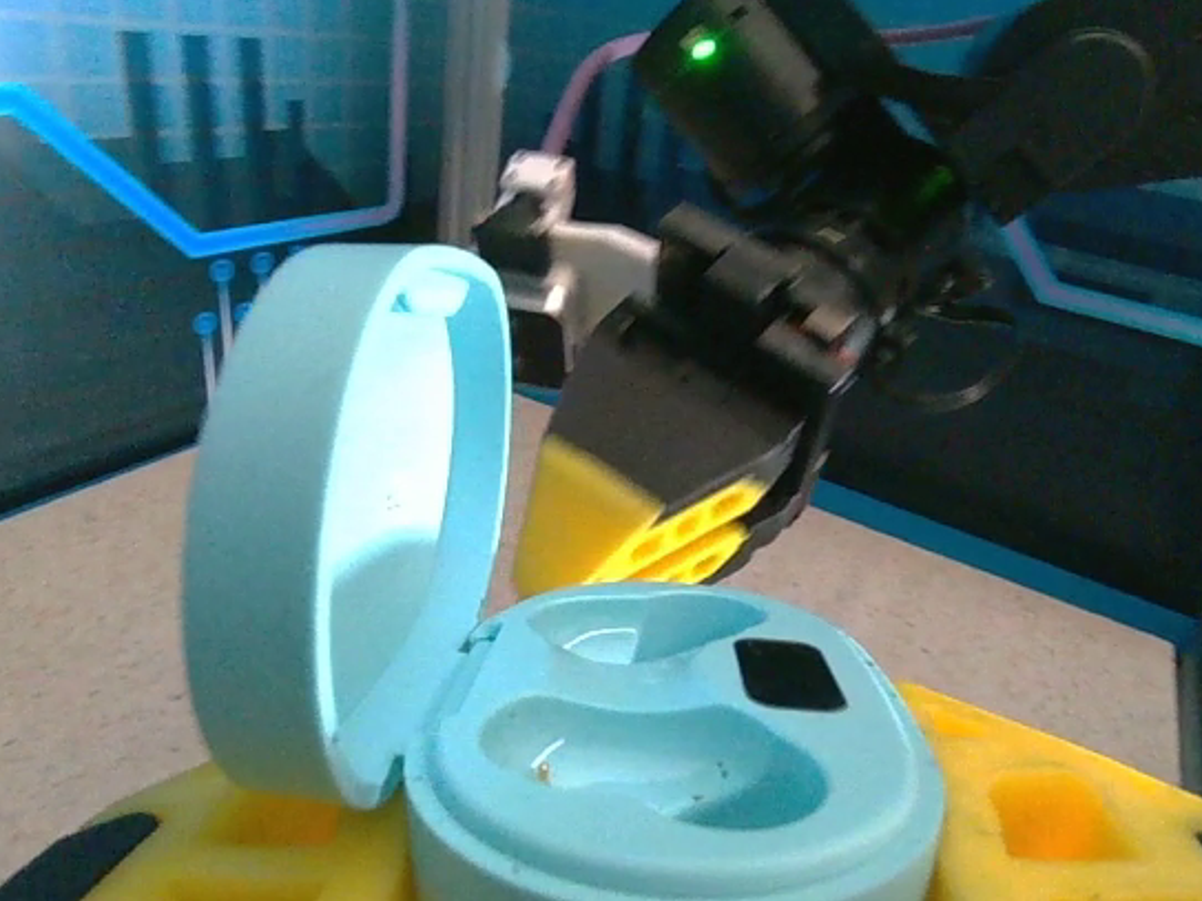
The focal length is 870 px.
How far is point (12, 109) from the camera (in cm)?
51.2
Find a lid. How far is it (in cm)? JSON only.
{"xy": [322, 550], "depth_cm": 5.0}
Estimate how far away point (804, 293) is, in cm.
22.1
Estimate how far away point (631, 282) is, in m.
0.26
